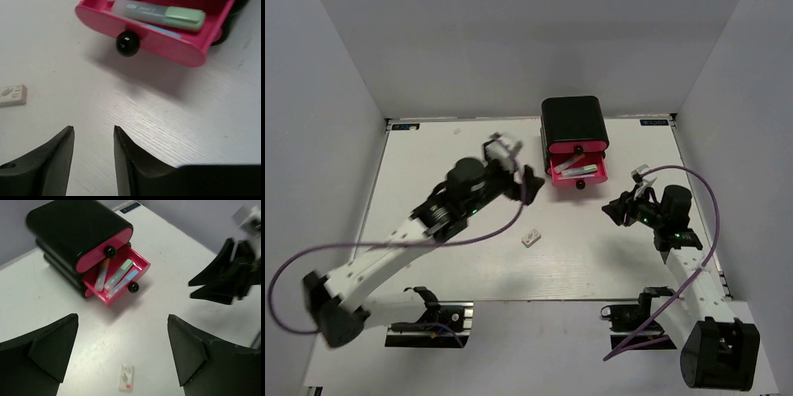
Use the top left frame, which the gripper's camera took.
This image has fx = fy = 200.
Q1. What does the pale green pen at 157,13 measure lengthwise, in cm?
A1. 11.7 centimetres

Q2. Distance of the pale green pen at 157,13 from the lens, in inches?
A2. 9.6 inches

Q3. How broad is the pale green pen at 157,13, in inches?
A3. 0.9 inches

